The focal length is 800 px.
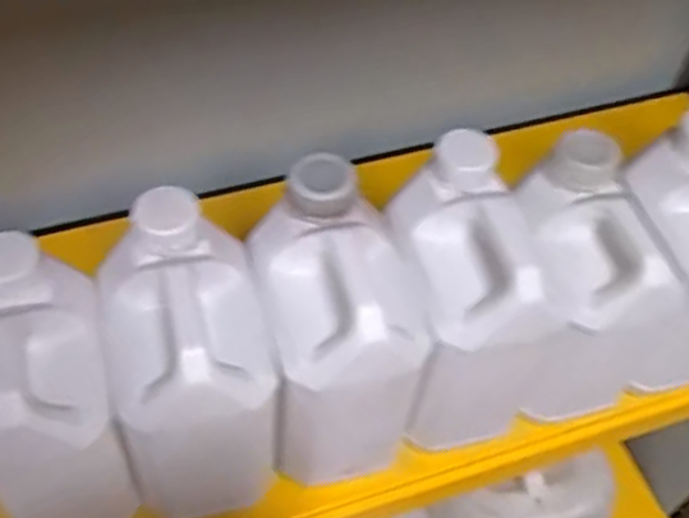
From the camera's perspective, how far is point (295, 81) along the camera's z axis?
988mm

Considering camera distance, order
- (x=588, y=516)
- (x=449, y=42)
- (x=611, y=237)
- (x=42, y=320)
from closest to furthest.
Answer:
(x=42, y=320)
(x=611, y=237)
(x=588, y=516)
(x=449, y=42)

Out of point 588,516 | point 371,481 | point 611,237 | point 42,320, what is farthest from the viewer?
point 588,516

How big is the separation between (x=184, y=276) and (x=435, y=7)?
0.64 meters

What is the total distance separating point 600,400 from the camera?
72.6 cm

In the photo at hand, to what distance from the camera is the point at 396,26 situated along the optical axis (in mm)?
1014

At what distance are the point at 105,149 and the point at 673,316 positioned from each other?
58.6cm

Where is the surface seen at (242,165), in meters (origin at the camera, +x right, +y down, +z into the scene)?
(-0.132, -0.120, 1.029)

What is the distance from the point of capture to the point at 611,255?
0.62 m

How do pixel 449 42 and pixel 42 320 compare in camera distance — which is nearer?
pixel 42 320

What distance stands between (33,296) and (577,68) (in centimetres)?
84.4

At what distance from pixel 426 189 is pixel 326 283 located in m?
0.12

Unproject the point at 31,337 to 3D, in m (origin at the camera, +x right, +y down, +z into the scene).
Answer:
(-0.210, 0.052, 0.530)

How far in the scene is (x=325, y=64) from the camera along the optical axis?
3.289 ft

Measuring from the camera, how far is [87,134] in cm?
81.9

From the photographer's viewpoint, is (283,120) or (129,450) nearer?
(129,450)

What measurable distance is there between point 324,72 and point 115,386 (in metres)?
0.60

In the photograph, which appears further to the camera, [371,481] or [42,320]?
[371,481]

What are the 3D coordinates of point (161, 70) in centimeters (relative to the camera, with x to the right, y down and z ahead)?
(-19.2, -19.7, 84.0)

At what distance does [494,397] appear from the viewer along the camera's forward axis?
673 millimetres

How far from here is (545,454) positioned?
74.7cm

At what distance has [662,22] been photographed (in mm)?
1072

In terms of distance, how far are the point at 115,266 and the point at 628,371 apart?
0.44 m
